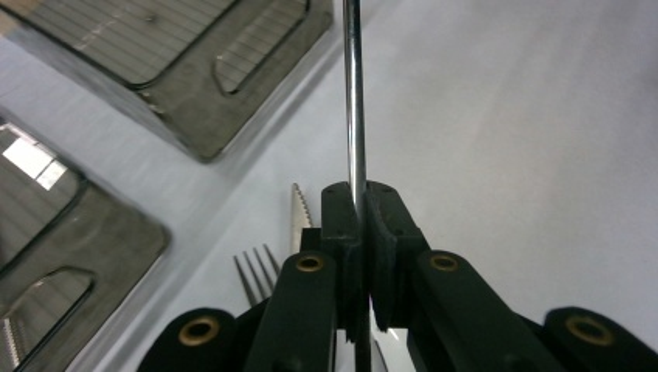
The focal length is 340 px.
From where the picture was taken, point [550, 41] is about 0.24 m away.
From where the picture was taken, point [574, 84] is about 0.22 m away.
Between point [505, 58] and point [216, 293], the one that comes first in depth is point [216, 293].
